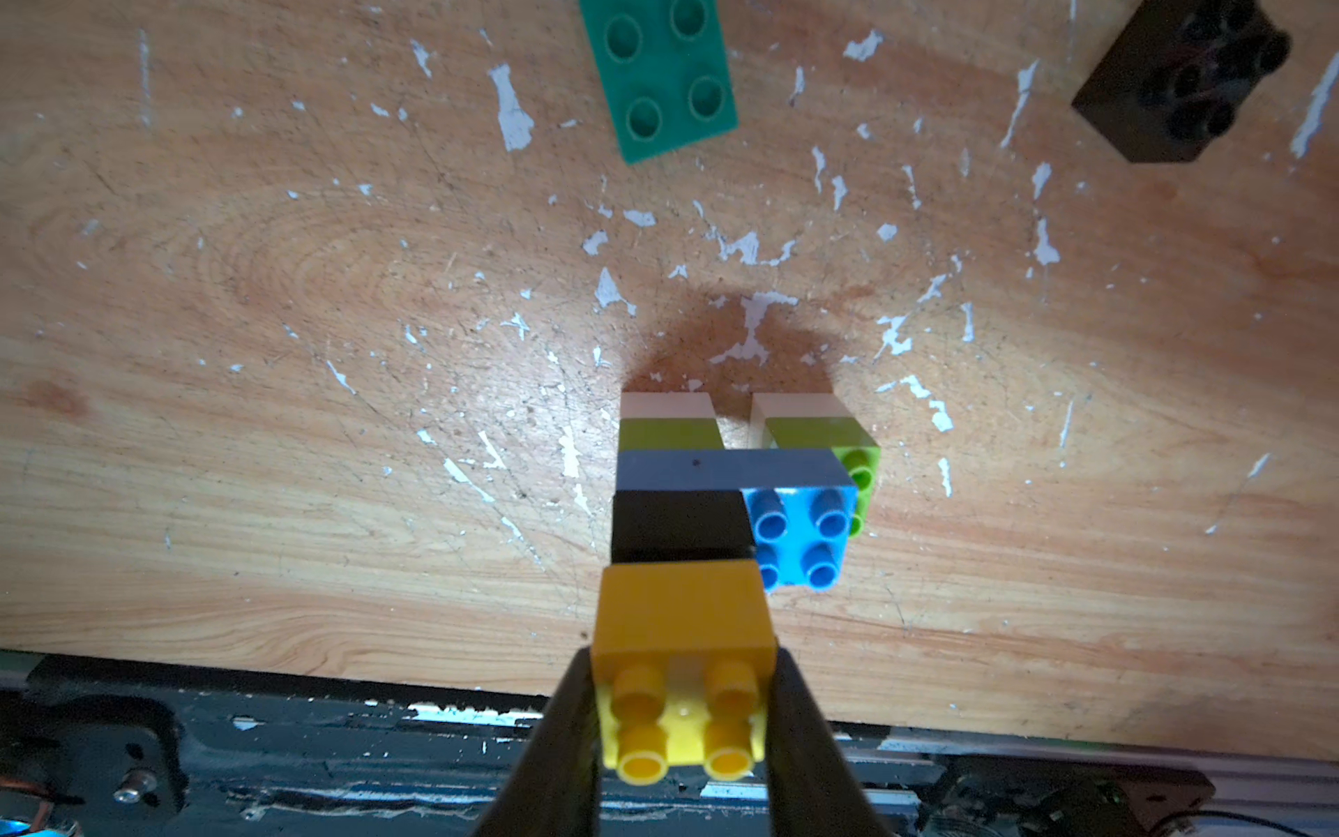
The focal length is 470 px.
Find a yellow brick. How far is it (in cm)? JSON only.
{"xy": [685, 640], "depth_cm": 8.0}
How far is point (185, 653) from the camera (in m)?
0.199
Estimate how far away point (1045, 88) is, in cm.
14.2
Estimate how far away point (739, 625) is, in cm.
8.3
